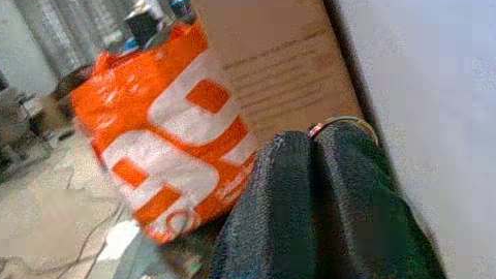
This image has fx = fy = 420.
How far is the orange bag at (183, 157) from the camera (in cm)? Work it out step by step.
True size ≈ 30.0 cm
Edges: (129, 55), (214, 216)
Apparent size = √((214 − 129)² + (216 − 55)²) = 182 px
Depth = focal length × true size ÷ apparent size = 420 × 30.0 ÷ 182 = 69.2 cm
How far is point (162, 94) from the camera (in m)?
0.657
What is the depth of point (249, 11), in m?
0.541
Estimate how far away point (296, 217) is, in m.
0.063
